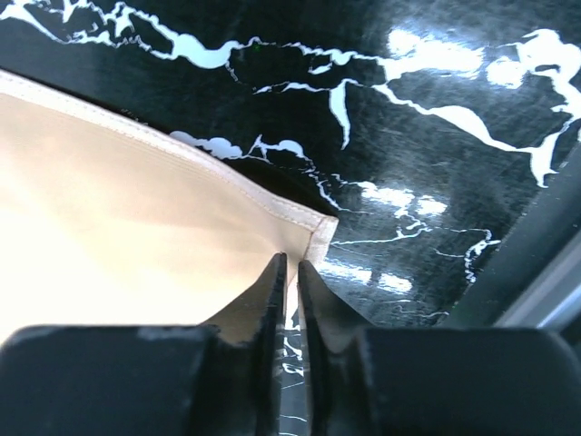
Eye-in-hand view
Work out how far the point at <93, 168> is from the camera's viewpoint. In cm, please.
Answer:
About 14.3 cm from the camera.
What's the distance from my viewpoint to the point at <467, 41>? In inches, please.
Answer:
I'd say 4.2 in.
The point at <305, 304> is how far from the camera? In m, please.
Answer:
Looks like 0.108 m.
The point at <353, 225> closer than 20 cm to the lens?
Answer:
Yep
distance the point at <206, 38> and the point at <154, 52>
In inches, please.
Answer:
It's about 0.7 in.
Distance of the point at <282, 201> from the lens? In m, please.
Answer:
About 0.144 m.
